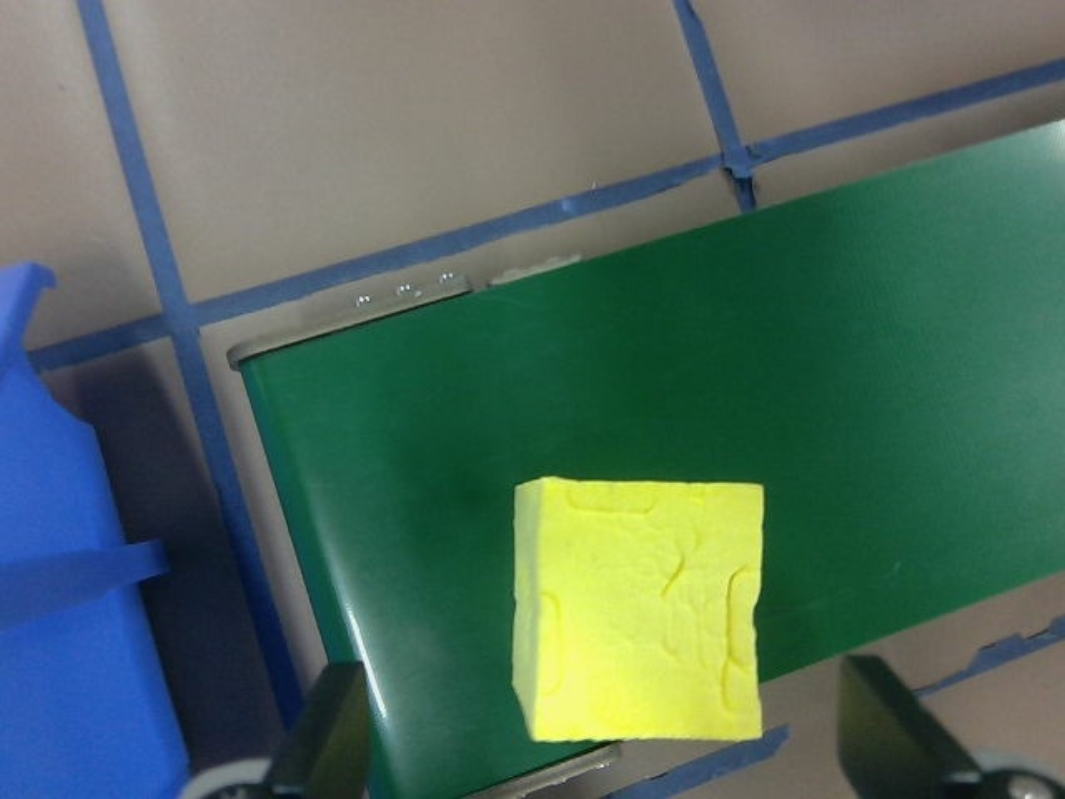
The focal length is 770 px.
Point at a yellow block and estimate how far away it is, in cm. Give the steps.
Location: (636, 608)
Edges: (636, 737), (640, 481)
Apparent span = sqrt((640 - 636)^2 + (737 - 481)^2) = 256 px
Actual span ≈ 5.6 cm
Distance from the camera = focal length * actual span / apparent span = 770 * 5.6 / 256 = 16.8 cm
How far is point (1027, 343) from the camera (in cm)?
26.0
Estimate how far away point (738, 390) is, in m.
0.251
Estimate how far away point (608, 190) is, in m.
0.326
